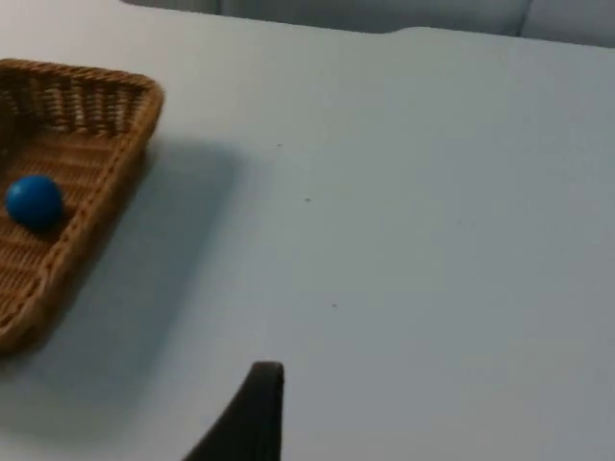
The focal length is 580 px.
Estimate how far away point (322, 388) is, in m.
0.419
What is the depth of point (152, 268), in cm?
49.2
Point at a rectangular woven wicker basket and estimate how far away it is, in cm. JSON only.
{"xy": [78, 125], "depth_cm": 59.3}
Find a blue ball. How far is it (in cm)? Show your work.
Pixel: (33, 201)
Edges: (34, 176), (34, 230)
Apparent size = 230 - 176 = 54 px
Actual size ≈ 4.6 cm
Depth = focal length · actual size / apparent size = 580 · 4.6 / 54 = 49.4 cm
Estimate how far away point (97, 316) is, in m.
0.461
